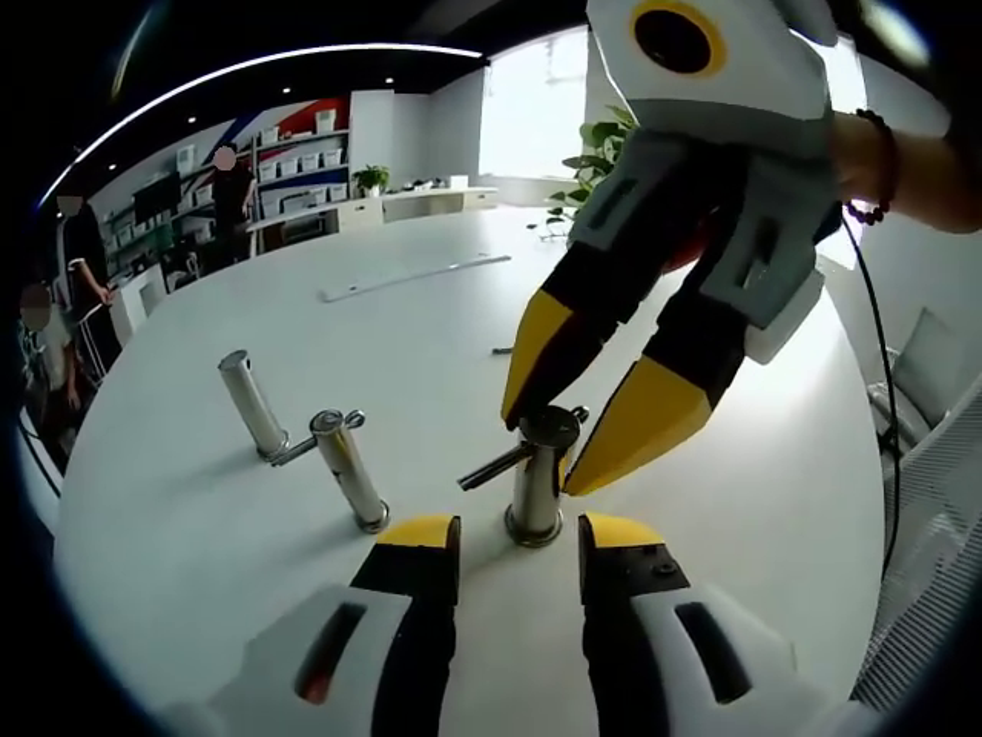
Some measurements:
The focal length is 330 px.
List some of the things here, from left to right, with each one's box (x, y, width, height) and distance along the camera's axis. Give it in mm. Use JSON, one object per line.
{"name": "white storage bin", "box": [279, 157, 20, 20], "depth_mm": 3101}
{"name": "white storage bin", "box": [328, 184, 20, 19], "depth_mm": 3777}
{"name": "green potted plant", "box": [353, 166, 37, 31], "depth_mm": 2545}
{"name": "green potted plant", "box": [545, 106, 92, 130], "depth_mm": 633}

